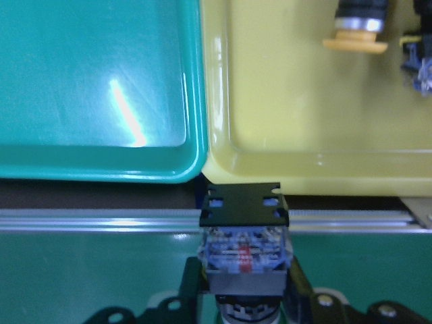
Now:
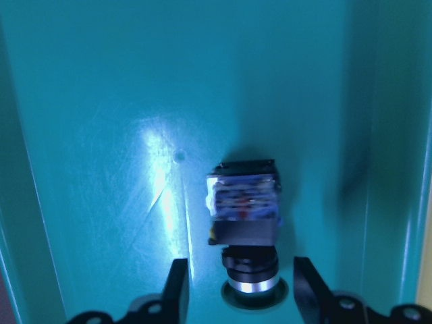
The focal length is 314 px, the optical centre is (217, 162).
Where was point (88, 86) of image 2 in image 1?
out of view
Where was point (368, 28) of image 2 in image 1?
out of view
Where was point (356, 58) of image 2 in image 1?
out of view
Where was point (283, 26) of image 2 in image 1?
out of view
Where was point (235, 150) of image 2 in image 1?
out of view
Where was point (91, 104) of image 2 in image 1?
out of view
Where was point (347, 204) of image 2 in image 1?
out of view
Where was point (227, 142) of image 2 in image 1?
out of view
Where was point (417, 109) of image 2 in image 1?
out of view
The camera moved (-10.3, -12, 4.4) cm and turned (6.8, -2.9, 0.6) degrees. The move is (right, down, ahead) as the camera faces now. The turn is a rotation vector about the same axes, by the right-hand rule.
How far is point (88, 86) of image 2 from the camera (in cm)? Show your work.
Match in image 1: out of view, so can't triangulate
Depth by eye ≈ 18.7 cm
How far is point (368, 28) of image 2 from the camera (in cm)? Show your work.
Match in image 1: out of view, so can't triangulate
Depth by eye ≈ 15.5 cm
